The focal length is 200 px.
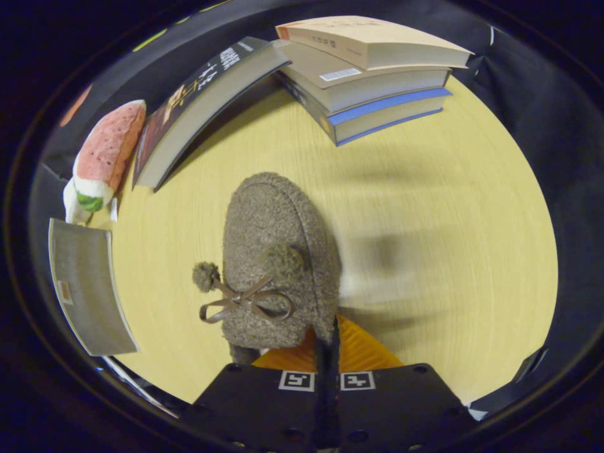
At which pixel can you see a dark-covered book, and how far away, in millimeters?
(203, 106), 159 millimeters

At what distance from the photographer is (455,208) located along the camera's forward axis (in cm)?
15.6

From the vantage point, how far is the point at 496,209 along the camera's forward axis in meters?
0.14

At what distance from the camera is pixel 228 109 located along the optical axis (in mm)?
255

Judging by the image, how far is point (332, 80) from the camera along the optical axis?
119 mm

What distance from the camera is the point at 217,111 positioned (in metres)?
0.18

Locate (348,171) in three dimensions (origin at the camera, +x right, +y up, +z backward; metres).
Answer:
(0.044, 0.062, -0.188)

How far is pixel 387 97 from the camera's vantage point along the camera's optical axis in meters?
0.15

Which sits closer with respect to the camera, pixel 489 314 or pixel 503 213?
pixel 489 314

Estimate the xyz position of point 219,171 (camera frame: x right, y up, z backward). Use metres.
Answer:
(-0.101, 0.075, -0.223)

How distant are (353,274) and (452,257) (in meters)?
0.10

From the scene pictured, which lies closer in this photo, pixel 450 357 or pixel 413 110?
pixel 450 357

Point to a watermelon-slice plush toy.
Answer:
(105, 151)

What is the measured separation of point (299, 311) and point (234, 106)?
0.33 metres

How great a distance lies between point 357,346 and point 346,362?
0.02 metres

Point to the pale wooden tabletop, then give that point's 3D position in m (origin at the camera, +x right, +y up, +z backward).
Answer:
(430, 240), at (0.113, -0.014, -0.154)

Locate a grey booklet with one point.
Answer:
[87, 283]

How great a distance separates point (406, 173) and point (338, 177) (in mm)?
68

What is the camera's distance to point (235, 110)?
0.25 meters

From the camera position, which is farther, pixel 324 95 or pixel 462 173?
pixel 462 173

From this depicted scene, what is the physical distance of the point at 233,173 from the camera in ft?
0.71
